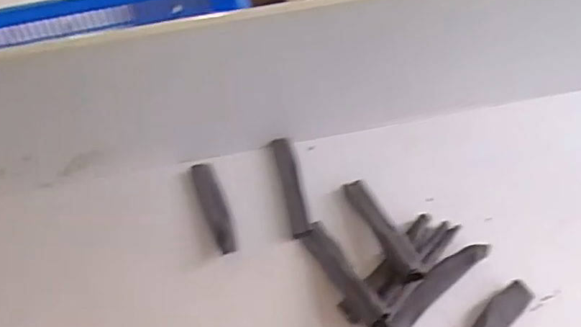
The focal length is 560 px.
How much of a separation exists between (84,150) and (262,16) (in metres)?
0.379

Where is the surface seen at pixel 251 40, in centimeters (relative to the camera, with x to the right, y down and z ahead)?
(-6.8, -21.3, 99.3)

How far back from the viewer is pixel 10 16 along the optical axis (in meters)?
1.192

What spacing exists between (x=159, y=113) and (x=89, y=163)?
14.0 centimetres

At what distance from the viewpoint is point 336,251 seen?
0.762 meters

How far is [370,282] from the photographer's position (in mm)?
730

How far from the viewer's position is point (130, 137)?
922 mm

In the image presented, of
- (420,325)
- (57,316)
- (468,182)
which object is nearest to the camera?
(420,325)

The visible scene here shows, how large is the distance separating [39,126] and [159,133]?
0.182 meters

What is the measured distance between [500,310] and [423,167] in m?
0.287

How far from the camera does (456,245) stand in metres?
0.777

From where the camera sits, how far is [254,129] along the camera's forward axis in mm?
1004

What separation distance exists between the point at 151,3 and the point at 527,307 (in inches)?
38.48

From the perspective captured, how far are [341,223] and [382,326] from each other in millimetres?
181

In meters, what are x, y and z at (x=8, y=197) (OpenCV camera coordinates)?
(-0.421, 0.051, 0.843)

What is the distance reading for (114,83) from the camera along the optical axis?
0.914m

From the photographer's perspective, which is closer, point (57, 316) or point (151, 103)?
point (57, 316)

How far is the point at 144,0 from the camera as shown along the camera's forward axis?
1.241 metres

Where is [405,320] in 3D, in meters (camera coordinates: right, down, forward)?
(0.143, 0.195, 0.697)

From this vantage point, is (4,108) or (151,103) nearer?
(4,108)

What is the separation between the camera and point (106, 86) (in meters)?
0.910

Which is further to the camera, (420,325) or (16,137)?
(16,137)

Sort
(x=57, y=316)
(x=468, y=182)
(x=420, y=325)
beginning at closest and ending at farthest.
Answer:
(x=420, y=325)
(x=57, y=316)
(x=468, y=182)
